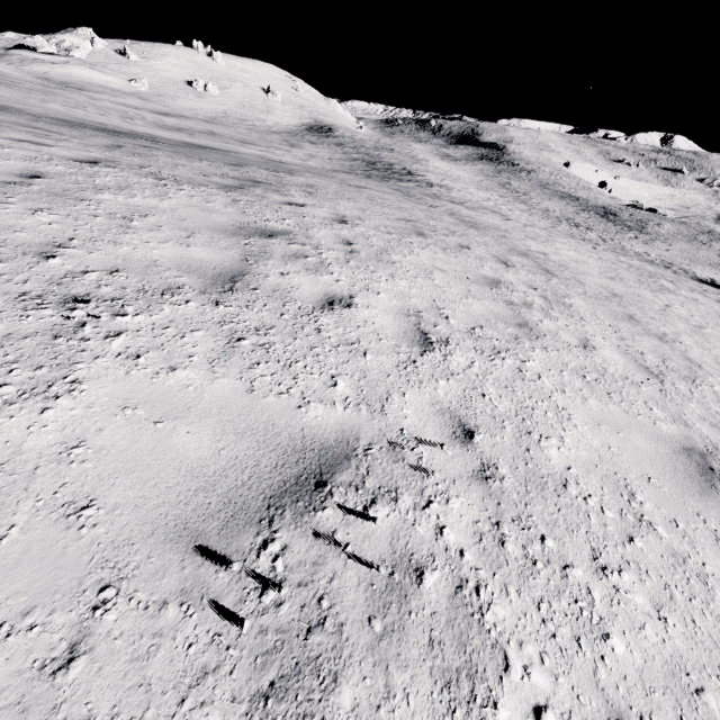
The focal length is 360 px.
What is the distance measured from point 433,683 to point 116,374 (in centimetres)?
242

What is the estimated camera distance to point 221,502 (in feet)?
6.15

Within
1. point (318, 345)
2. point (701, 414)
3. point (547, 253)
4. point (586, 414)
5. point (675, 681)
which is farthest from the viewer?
point (547, 253)

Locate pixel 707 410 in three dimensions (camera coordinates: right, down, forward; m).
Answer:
(4.87, 0.70, 5.05)

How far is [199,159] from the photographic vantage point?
368 inches

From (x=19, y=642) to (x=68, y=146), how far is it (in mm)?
7790

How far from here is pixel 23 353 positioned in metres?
2.25

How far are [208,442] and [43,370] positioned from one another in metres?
1.11

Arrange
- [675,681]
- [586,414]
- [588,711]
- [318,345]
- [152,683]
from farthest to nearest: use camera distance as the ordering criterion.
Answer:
[586,414], [318,345], [675,681], [588,711], [152,683]

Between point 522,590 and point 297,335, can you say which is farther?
point 297,335

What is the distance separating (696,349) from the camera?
789cm

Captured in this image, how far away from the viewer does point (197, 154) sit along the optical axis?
10758mm

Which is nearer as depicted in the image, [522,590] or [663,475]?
[522,590]

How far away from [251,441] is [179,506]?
1.79 feet

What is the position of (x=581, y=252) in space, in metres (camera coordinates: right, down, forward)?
(11.34, -5.51, 18.47)

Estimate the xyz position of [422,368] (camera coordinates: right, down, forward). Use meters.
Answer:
(0.61, 0.08, 3.54)

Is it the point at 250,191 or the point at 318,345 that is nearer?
the point at 318,345

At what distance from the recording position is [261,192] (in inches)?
288

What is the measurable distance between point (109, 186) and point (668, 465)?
24.4ft

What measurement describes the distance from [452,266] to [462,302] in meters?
1.68

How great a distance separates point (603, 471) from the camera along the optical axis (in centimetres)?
310

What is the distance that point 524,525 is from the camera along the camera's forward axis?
2365 millimetres

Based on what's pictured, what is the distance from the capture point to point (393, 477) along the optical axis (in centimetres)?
235
